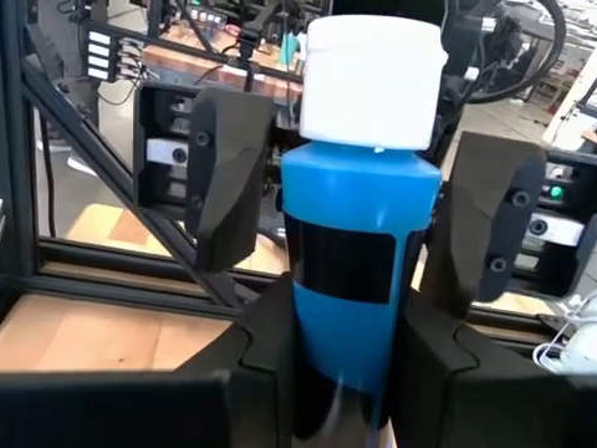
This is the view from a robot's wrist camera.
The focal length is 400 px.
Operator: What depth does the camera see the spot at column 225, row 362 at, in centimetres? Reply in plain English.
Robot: The spot at column 225, row 362 is at a depth of 6.2 cm.
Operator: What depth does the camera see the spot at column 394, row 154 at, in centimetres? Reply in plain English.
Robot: The spot at column 394, row 154 is at a depth of 7.7 cm.
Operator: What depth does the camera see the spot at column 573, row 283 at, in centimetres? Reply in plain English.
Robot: The spot at column 573, row 283 is at a depth of 15.6 cm.
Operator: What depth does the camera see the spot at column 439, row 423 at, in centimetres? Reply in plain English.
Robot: The spot at column 439, row 423 is at a depth of 6.4 cm.
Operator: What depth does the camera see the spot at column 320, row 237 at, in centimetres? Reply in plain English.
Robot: The spot at column 320, row 237 is at a depth of 7.6 cm.
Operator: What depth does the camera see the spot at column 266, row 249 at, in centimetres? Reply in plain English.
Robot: The spot at column 266, row 249 is at a depth of 58.6 cm.
